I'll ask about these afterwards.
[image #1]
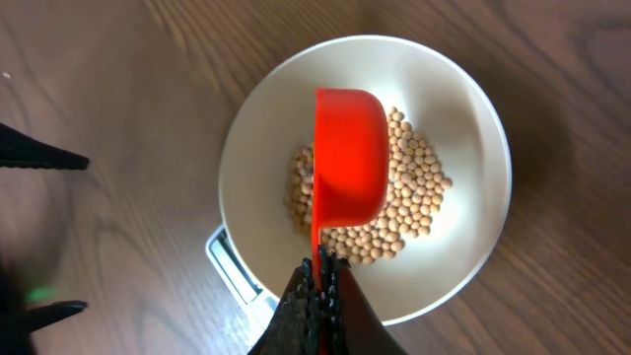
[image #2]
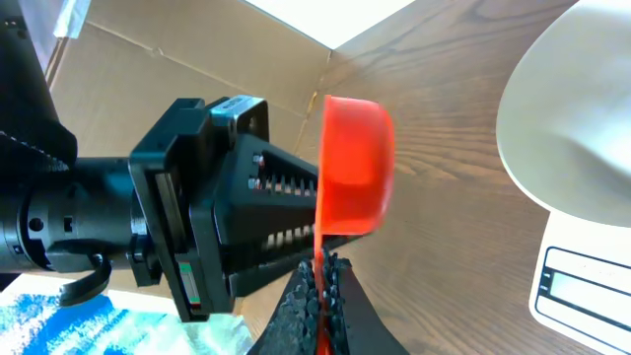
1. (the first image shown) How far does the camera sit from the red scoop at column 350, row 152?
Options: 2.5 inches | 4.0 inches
4.0 inches
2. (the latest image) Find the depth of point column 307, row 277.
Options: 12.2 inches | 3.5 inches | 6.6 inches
3.5 inches
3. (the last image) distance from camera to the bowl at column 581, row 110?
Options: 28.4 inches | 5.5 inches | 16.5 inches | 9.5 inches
9.5 inches
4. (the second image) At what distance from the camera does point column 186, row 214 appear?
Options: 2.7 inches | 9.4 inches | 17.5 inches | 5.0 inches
5.0 inches
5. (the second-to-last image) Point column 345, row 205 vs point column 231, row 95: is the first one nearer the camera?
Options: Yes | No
Yes
